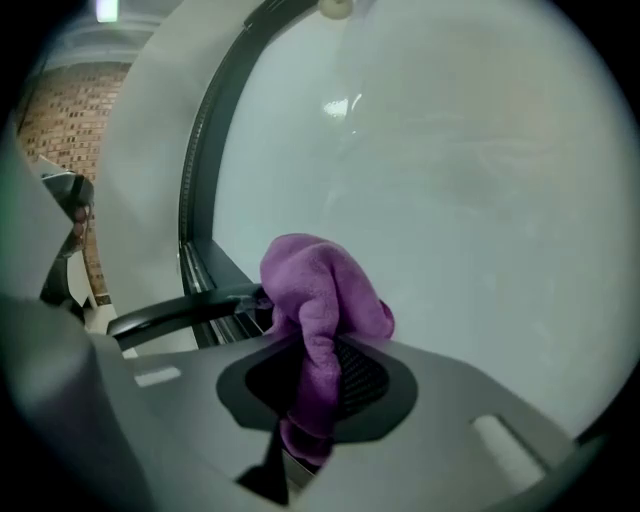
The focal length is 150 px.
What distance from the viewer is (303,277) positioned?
0.301ft

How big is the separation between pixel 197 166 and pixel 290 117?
322mm

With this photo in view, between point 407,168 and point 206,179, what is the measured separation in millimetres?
465

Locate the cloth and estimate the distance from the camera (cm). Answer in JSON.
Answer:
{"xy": [323, 305], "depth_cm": 9.0}

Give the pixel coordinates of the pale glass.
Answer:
(470, 201)

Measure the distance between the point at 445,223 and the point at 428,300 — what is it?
0.176 ft

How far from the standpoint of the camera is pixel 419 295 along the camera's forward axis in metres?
0.095

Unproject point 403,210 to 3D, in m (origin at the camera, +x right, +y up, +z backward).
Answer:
(0.059, 0.031, -0.098)

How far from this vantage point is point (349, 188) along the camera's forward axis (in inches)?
4.88

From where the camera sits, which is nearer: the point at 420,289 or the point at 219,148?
the point at 420,289

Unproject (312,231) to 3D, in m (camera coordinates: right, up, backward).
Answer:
(-0.008, 0.023, -0.152)

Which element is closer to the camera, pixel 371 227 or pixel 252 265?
pixel 371 227

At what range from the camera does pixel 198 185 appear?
32.5 centimetres

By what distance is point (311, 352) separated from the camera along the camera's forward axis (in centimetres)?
8.3

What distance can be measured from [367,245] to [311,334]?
0.254 feet

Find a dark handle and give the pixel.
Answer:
[179,309]

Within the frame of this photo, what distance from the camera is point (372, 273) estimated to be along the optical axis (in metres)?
0.116

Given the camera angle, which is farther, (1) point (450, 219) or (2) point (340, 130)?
(2) point (340, 130)

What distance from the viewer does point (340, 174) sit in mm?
128

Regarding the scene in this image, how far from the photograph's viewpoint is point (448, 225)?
0.080 meters
